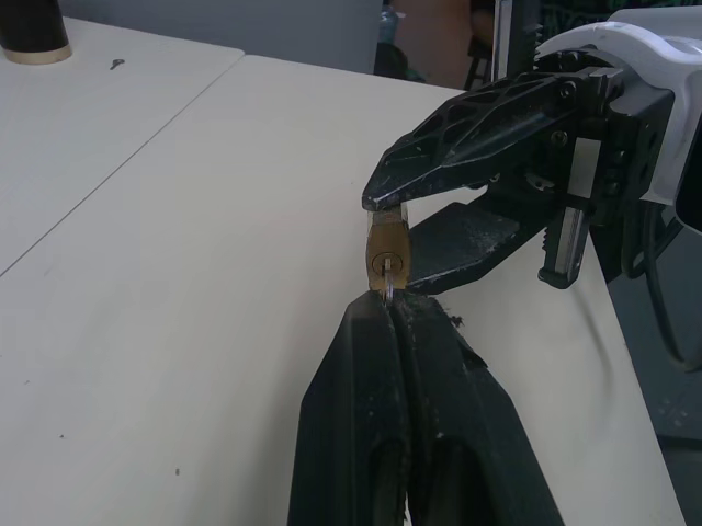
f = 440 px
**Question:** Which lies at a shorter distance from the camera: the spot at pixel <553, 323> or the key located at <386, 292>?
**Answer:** The key located at <386, 292>.

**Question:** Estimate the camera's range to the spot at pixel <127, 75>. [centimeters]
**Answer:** 46.6 cm.

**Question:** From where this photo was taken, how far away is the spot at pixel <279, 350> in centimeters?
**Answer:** 23.8 cm.

